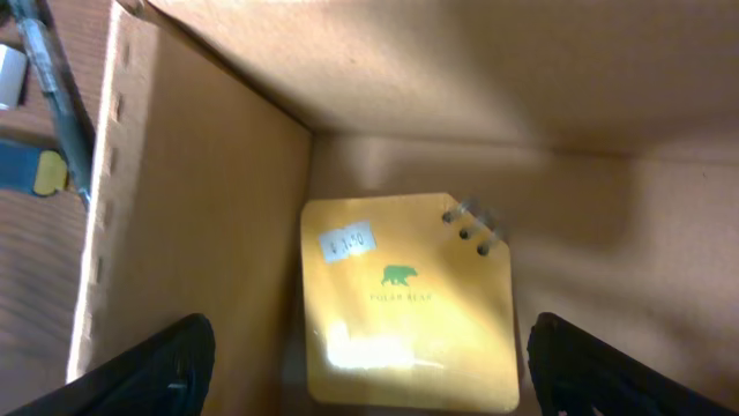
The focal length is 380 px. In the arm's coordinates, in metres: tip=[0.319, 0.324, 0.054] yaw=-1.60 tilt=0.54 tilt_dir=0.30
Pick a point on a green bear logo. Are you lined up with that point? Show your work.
Green bear logo: pixel (396, 272)
Spot straight below the gripper: (391, 308)
Gap right in the image ≈ 0.003 m
Gap up in the image ≈ 0.014 m
Image right, in the arm's axes = (cos(yaw), sin(yaw)) = (cos(-1.60), sin(-1.60)) = (-0.029, -1.000)
Image up, in the arm's axes = (-sin(yaw), cos(yaw)) = (1.000, -0.029)
Move = gap right × image right + gap up × image up = 0.003 × (-0.029, -1.000) + 0.014 × (1.000, -0.029) = (0.014, -0.003) m
New position = tip + move = (0.319, 0.324) + (0.014, -0.003) = (0.333, 0.321) m
Distance to move = √(0.014² + (-0.003)²) = 0.014 m
Lined up (within 0.02 m)? 0.014 < 0.02, so yes
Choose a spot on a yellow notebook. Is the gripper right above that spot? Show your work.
Yellow notebook: pixel (411, 341)
Spot straight below the gripper: (391, 308)
Gap right in the image ≈ 0.008 m
Gap up in the image ≈ -0.012 m
Image right, in the arm's axes = (cos(yaw), sin(yaw)) = (cos(-1.60), sin(-1.60)) = (-0.029, -1.000)
Image up, in the arm's axes = (-sin(yaw), cos(yaw)) = (1.000, -0.029)
Move = gap right × image right + gap up × image up = 0.008 × (-0.029, -1.000) + (-0.012) × (1.000, -0.029) = (-0.012, -0.008) m
New position = tip + move = (0.319, 0.324) + (-0.012, -0.008) = (0.307, 0.316) m
Distance to move = √((-0.012)² + (-0.008)²) = 0.014 m
Lined up (within 0.02 m)? 0.014 < 0.02, so yes
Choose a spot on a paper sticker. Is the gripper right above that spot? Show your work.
Paper sticker: pixel (348, 242)
Spot straight below the gripper: (391, 308)
Gap right in the image ≈ -0.017 m
Gap up in the image ≈ 0.026 m
Image right, in the arm's axes = (cos(yaw), sin(yaw)) = (cos(-1.60), sin(-1.60)) = (-0.029, -1.000)
Image up, in the arm's axes = (-sin(yaw), cos(yaw)) = (1.000, -0.029)
Move = gap right × image right + gap up × image up = -0.017 × (-0.029, -1.000) + 0.026 × (1.000, -0.029) = (0.026, 0.016) m
New position = tip + move = (0.319, 0.324) + (0.026, 0.016) = (0.345, 0.340) m
Distance to move = √(0.026² + 0.016²) = 0.031 m
Lined up (within 0.02 m)? 0.031 ≥ 0.02, so no
